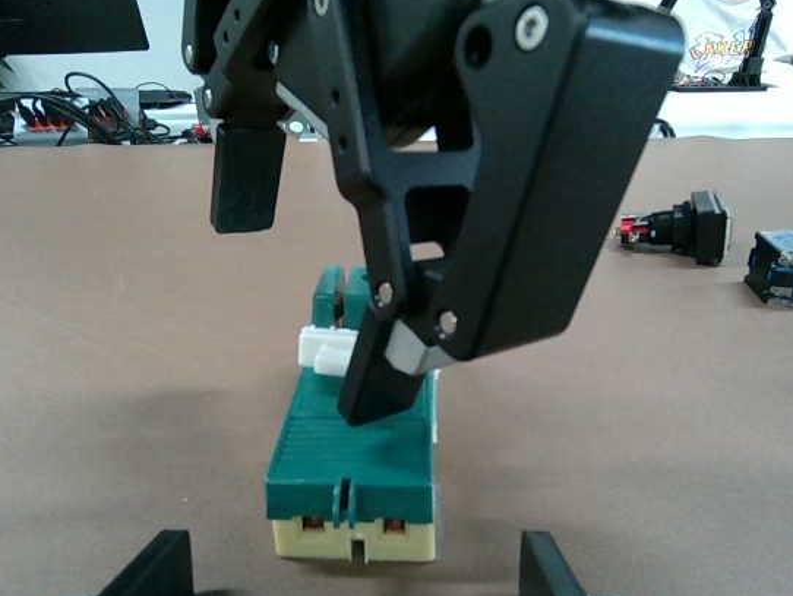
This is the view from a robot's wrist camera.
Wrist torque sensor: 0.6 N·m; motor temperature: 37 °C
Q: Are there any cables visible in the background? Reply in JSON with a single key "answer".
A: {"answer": "yes"}
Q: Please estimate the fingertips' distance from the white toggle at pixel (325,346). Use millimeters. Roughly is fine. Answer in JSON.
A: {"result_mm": 65}
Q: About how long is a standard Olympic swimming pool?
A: 50 metres
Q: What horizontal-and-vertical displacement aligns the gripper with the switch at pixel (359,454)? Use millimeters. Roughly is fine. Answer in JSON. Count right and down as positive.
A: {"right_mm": 2, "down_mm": -35}
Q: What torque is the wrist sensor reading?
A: The wrist torque sensor reads 0.6 N·m.
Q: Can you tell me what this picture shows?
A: A black robotic gripper reaches over a green and cream electrical device with a white part on a brown tabletop, with a few other components and cables in the background.
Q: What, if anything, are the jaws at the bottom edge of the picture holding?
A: Nothing, they look empty.
